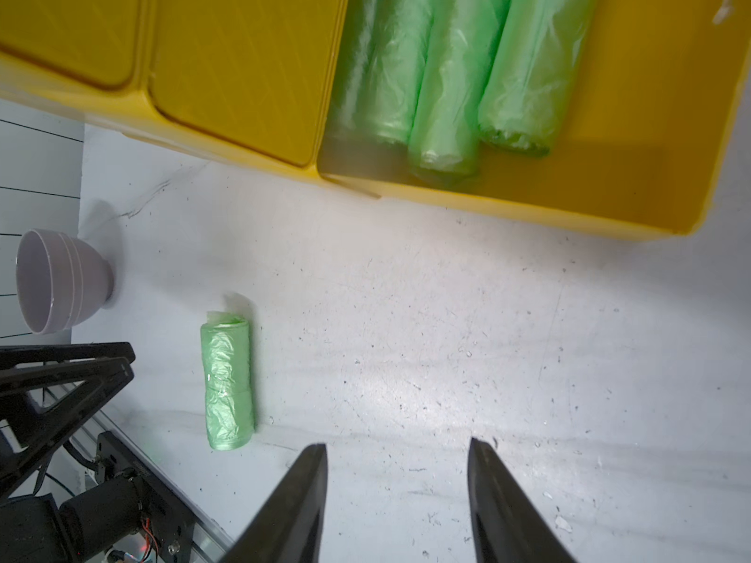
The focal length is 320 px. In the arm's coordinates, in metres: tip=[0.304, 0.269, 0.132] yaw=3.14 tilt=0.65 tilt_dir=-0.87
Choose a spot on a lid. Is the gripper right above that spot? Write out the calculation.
Lid: at (242, 55)
Going straight down, the gripper lands at: (479, 370)
Error right in the picture: about -0.057 m
Error up in the picture: about 0.126 m
Picture right, in the arm's axes = (cos(yaw), sin(yaw)) = (cos(3.14), sin(3.14)) = (-1.000, 0.002)
Picture up, in the arm's axes = (-sin(yaw), cos(yaw)) = (-0.002, -1.000)
Move = error right * picture right + error up * picture up = -0.057 * (-1.000, 0.002) + 0.126 * (-0.002, -1.000) = (0.057, -0.126) m
Goal = tip + move = (0.304, 0.269) + (0.057, -0.126) = (0.361, 0.143) m
Distance to move = sqrt(0.057^2 + (-0.126)^2) = 0.138 m
Lined up (within 0.02 m)? 0.138 >= 0.02, so no
